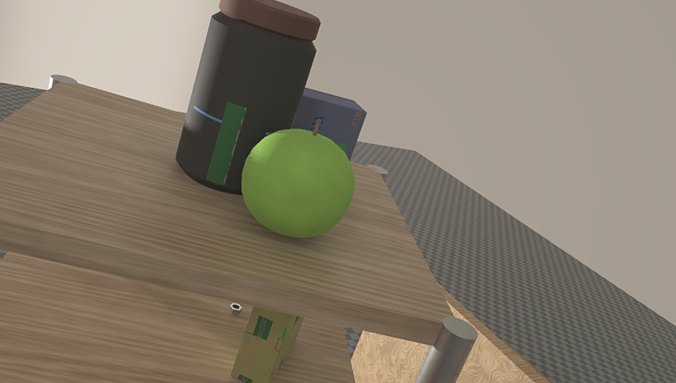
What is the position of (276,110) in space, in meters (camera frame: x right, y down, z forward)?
(-0.040, -0.052, 0.394)

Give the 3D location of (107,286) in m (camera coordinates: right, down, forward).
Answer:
(-0.189, 0.077, 0.499)

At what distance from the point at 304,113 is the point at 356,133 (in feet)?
0.16

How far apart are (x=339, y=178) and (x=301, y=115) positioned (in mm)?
143

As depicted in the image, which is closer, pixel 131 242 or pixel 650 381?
pixel 131 242

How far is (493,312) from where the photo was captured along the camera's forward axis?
355.6 centimetres

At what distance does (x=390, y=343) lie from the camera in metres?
0.88

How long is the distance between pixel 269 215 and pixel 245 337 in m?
0.12

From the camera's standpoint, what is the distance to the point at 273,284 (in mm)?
320

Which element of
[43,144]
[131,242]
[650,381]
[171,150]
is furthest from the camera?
[650,381]

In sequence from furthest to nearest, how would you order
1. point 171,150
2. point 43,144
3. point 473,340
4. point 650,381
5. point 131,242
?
point 650,381 → point 171,150 → point 43,144 → point 473,340 → point 131,242

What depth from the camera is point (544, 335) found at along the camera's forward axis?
3496 mm

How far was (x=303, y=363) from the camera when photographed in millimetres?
490

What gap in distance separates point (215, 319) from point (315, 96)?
201 millimetres

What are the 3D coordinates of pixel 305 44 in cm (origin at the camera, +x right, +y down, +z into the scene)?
(-2.1, -9.5, 39.1)

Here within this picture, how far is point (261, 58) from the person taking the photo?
375 millimetres

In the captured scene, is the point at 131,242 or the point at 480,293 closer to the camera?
the point at 131,242

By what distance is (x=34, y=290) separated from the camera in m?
0.46

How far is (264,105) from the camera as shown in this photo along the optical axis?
38.8 centimetres

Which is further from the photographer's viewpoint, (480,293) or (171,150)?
(480,293)

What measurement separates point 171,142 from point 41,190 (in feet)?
0.48

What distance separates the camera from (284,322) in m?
0.42

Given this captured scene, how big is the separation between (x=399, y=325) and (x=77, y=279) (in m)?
0.29
